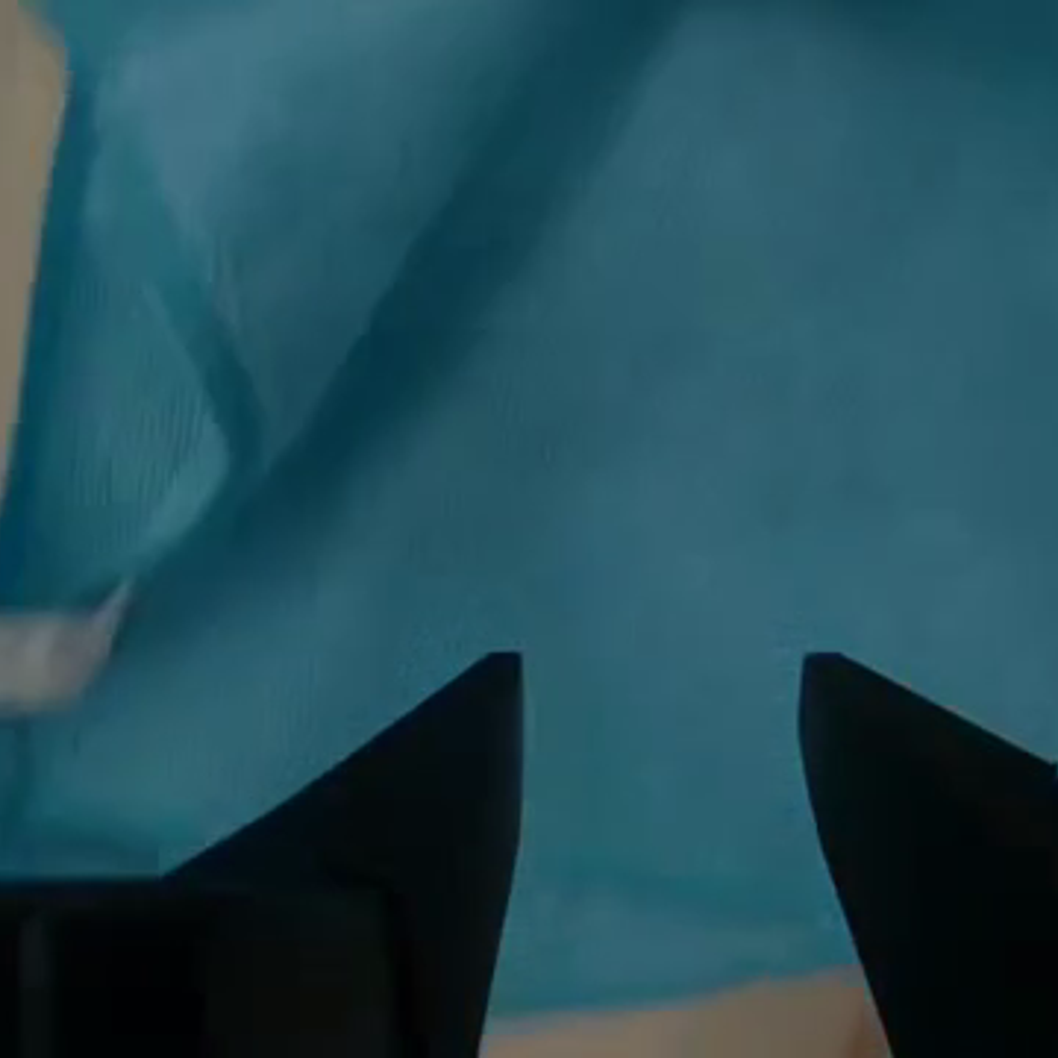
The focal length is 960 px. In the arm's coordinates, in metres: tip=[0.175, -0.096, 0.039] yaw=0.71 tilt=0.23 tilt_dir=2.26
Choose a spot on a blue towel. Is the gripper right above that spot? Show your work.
Blue towel: pixel (656, 592)
Where the gripper would land: (650, 615)
Gap right in the picture ≈ 0.000 m
Gap up in the picture ≈ 0.004 m
Picture right, in the arm's axes = (cos(yaw), sin(yaw)) = (cos(0.71), sin(0.71)) = (0.758, 0.652)
Picture up, in the arm's axes = (-sin(yaw), cos(yaw)) = (-0.652, 0.758)
Move = gap right × picture right + gap up × picture up = 0.000 × (0.758, 0.652) + 0.004 × (-0.652, 0.758) = (-0.003, 0.003) m
New position = tip + move = (0.175, -0.096) + (-0.003, 0.003) = (0.172, -0.093) m
Distance to move = √((-0.003)² + 0.003²) = 0.004 m
Lined up (within 0.02 m)? 0.004 < 0.02, so yes
